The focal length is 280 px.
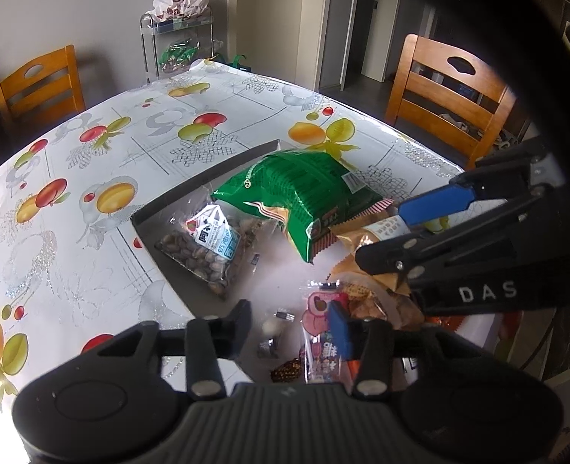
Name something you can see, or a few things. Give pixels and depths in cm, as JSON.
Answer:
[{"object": "grey tray", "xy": [147, 223], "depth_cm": 23.9}, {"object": "white wrapped candy", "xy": [273, 327], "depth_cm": 20.8}, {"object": "orange packet", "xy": [368, 235], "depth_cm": 16.3}]

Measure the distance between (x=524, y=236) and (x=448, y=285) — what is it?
3.2 centimetres

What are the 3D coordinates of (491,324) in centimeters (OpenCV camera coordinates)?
(17.9, 7.8, 18.4)

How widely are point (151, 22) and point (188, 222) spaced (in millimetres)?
1249

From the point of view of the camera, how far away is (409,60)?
2.531 ft

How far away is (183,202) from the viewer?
0.261 metres

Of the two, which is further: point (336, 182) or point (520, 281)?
point (336, 182)

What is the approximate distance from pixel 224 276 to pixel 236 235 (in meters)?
0.035

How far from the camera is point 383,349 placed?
0.076 meters

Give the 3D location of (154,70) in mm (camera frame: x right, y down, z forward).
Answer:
(-660, -820, 1133)

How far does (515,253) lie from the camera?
2.52 inches

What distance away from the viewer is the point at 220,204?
0.241 meters

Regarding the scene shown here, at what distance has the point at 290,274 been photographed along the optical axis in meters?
0.242

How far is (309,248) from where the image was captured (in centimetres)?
19.1

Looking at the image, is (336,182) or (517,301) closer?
(517,301)

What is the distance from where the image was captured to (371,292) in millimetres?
178

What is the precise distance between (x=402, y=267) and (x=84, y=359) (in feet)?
0.443

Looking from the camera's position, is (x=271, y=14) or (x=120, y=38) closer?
(x=120, y=38)
